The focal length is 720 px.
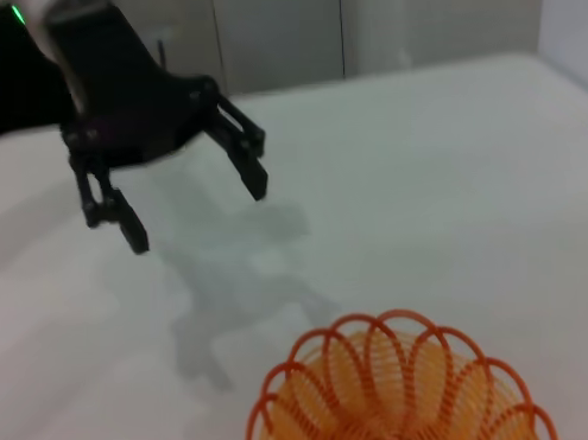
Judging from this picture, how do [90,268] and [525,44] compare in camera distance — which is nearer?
[90,268]

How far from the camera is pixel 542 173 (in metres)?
0.61

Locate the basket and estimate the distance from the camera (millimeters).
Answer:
[371, 399], 369 millimeters

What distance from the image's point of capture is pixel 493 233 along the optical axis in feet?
1.77

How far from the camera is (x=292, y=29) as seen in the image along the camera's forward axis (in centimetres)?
146.6

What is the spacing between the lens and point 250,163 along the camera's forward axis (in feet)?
1.21

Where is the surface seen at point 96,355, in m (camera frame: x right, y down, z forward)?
(-0.123, 0.084, 0.454)

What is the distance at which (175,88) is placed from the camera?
14.23 inches

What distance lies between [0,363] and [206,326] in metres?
0.13

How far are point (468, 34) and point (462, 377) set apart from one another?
0.72 metres

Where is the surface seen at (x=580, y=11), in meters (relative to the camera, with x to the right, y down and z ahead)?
(0.294, -0.215, 0.738)

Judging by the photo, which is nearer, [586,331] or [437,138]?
[586,331]

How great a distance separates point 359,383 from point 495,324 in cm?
13.0

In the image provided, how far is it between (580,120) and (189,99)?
0.47m

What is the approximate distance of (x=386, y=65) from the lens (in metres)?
1.31

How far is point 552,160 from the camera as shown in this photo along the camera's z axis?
2.058 feet

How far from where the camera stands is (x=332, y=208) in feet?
1.91

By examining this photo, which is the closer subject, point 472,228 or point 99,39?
point 99,39
